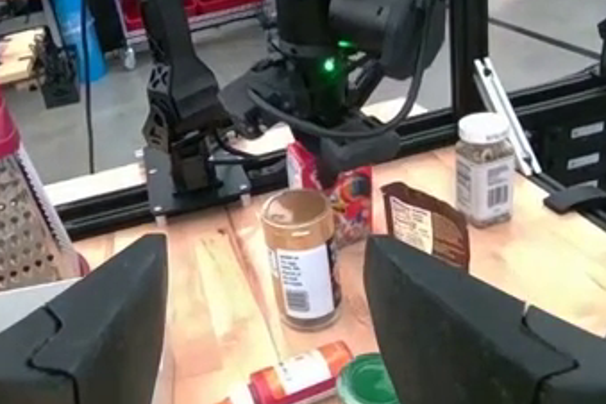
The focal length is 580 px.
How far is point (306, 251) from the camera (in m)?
0.46
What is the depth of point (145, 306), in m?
0.09
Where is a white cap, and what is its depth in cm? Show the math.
Position in the image: (485, 129)
Edges: (458, 128), (508, 128)
Size in the image = 508 - 458 = 50 px
True size ≈ 4.5 cm
Distance = focal length · true size / size in the image = 580 · 4.5 / 50 = 52.2 cm
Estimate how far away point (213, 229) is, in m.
0.68
